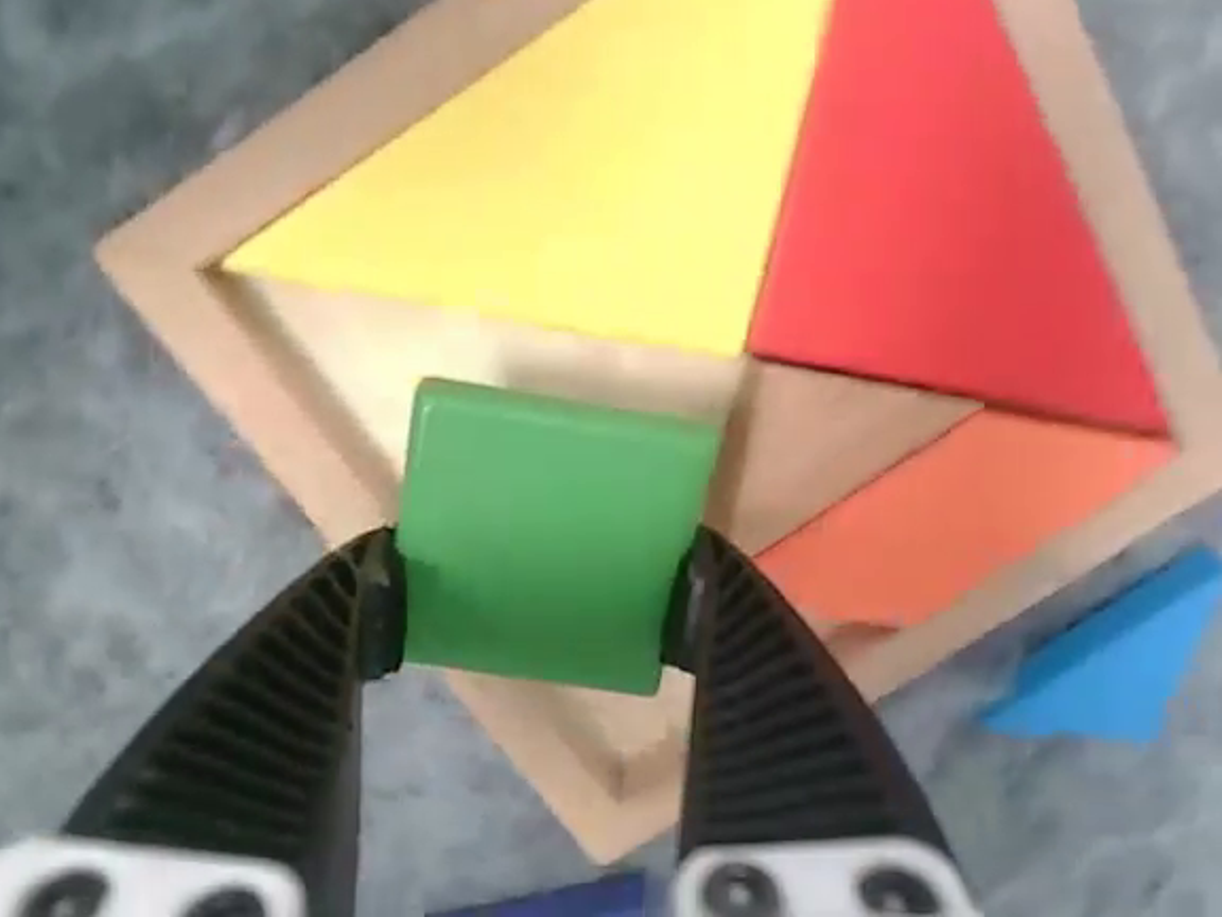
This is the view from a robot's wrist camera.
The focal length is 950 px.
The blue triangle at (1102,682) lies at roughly 15.7 cm from the camera.
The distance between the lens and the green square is 11.7 cm.
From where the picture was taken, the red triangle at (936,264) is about 13.0 cm away.
